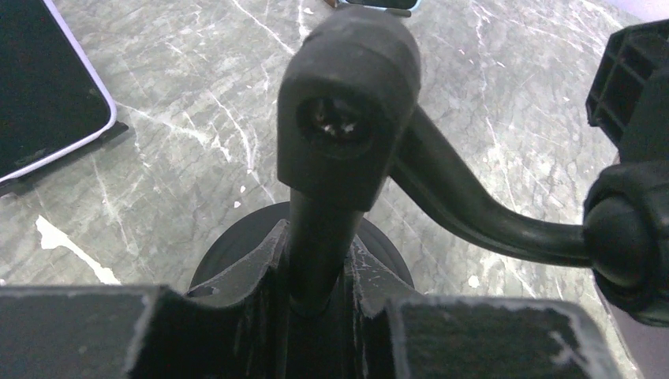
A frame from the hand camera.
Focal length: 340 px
[request] What's the range from the camera to point column 581, row 274, in centimetres? A rough figure will do. Say it as you would aloud.
[reply] Twenty-one centimetres
[request] Estimate the distance from the camera to point column 224, row 117. Answer in centimetres. A rough figure will do. Say it as you would aloud.
[reply] Twenty-three centimetres
[request] closer one? point column 132, row 46 / point column 270, row 170
[reply] Point column 270, row 170
[request] How much further from the lens than point column 91, row 237 is point column 564, row 200, in centimetres? A rough figure will do. Say it as you would aloud.
[reply] Seven centimetres
[request] Check whether the distance from the camera to point column 167, row 112 is below 40 centimetres. (yes/no)
[reply] Yes
[request] So how far is point column 564, row 200 from point column 132, row 46, in centimetres? A rough figure will do. Say it as you would aloud.
[reply] Thirty-three centimetres
[request] What's the as-the-crow-flies distance from point column 224, row 117 to point column 91, row 237, in centimetres? A rough figure will do. Say it as you would aloud.
[reply] Eleven centimetres
